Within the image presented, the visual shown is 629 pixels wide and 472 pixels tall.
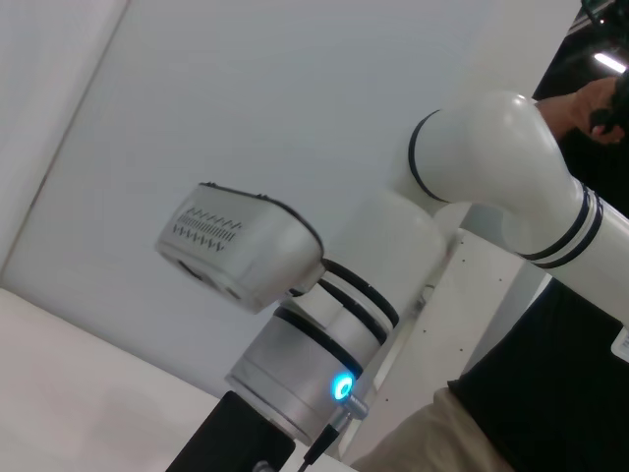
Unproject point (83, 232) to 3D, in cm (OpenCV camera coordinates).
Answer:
(-27.0, -0.8, 72.3)

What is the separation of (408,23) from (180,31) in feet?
0.859

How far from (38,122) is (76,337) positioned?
0.809ft

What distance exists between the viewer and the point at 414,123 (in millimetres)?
707

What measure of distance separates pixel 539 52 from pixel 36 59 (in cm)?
54.4

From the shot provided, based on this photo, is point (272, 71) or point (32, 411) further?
point (272, 71)

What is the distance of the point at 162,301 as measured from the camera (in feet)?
2.403

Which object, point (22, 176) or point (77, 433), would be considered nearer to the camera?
point (77, 433)

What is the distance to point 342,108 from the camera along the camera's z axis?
70.3 centimetres

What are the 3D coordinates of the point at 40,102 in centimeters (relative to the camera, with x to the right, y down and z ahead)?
(-27.7, -14.2, 62.7)

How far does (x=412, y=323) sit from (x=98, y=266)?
1.127 metres

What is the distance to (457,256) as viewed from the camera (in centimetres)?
163.9

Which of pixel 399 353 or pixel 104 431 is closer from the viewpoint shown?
pixel 104 431

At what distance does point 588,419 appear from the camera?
749 millimetres

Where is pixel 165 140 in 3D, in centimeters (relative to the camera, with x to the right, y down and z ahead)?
(-16.8, -11.7, 70.9)

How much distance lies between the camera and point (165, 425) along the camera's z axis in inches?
24.12

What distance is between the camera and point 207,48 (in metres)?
0.695

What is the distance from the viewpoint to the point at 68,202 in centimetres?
71.8

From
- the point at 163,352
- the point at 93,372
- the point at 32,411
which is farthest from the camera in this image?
the point at 163,352

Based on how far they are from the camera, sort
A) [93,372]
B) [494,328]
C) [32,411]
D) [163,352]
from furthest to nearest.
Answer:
[494,328] → [163,352] → [93,372] → [32,411]

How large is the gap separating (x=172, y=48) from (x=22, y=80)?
0.181 meters

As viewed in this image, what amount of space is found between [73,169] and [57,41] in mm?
163

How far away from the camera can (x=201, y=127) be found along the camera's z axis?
0.707m
